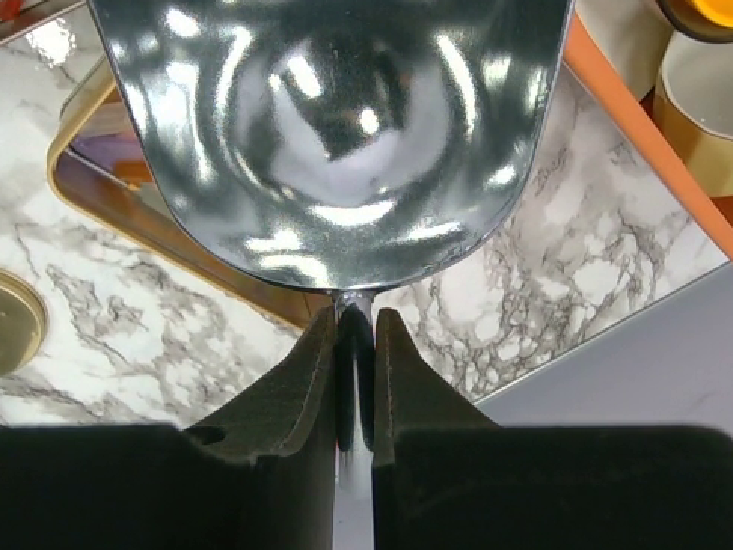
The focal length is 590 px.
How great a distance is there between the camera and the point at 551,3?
8.3cm

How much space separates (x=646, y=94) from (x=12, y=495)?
371mm

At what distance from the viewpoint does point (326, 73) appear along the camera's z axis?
0.298 ft

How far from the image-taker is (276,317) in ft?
1.137

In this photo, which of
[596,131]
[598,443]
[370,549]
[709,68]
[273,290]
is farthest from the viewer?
[370,549]

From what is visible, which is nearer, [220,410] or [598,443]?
[598,443]

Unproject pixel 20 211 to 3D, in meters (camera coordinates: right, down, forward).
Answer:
(-0.189, -0.035, 0.325)

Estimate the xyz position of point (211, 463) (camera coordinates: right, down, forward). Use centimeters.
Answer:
(-1.1, 1.3, 4.2)

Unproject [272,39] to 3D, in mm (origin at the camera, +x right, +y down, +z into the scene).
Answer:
(-14, -36, 88)

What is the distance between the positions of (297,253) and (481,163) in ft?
0.118

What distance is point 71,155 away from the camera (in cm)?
29.3

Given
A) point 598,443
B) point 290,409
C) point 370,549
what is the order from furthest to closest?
point 370,549
point 290,409
point 598,443

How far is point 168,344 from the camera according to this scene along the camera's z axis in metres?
0.412

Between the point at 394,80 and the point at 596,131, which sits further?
the point at 596,131

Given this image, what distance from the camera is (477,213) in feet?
0.348

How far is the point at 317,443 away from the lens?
0.282 ft

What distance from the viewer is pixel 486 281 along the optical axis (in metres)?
0.461

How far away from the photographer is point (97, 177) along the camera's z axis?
0.996ft

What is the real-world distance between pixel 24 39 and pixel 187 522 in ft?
0.988

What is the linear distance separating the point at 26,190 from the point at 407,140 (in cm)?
29.1

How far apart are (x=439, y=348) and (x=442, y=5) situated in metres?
0.427

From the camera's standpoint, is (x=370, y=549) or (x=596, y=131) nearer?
(x=596, y=131)

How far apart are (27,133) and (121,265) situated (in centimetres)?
9.5
